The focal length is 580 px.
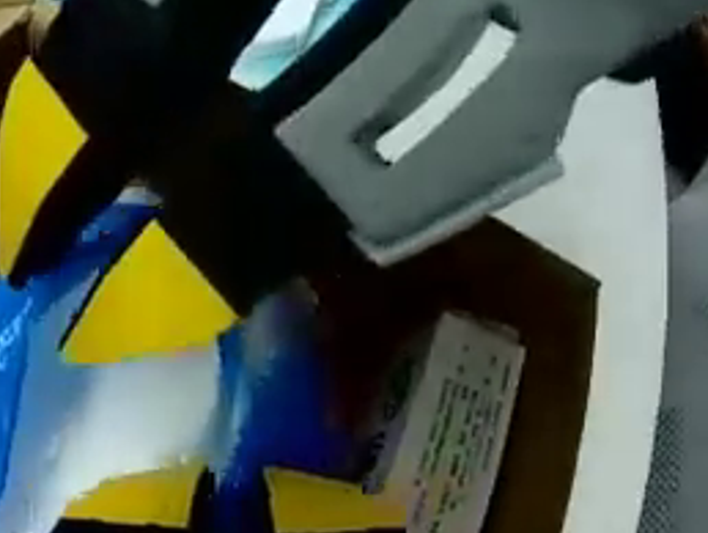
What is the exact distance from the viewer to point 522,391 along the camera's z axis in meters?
0.142

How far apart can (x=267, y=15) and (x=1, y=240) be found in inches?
2.68

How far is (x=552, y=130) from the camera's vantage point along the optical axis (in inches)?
2.64

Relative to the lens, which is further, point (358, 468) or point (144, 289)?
point (358, 468)

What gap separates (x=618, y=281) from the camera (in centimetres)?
26.4

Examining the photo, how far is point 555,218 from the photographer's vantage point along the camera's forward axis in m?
0.264

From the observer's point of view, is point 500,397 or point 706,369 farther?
point 706,369

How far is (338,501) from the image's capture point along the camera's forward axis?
0.313 feet

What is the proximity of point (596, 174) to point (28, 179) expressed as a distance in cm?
27.8

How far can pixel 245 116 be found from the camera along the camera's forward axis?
2.99 inches

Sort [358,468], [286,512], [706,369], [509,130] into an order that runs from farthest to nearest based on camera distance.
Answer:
[706,369], [358,468], [286,512], [509,130]

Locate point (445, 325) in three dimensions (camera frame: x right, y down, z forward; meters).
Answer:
(0.023, 0.015, 0.141)

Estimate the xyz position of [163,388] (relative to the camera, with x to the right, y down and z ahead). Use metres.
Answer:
(-0.041, 0.028, 0.121)

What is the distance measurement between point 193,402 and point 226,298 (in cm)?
5.0

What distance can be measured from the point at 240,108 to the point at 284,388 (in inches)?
2.75

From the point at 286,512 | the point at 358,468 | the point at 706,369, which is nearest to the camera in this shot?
the point at 286,512

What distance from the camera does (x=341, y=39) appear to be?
0.236 feet

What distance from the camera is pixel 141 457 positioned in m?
0.114

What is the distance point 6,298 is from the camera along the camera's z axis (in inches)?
4.30

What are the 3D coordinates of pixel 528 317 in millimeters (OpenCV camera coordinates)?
(45, 14, 144)

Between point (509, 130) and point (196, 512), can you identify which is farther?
point (196, 512)

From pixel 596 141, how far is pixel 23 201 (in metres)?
0.296

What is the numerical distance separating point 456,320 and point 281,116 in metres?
0.084
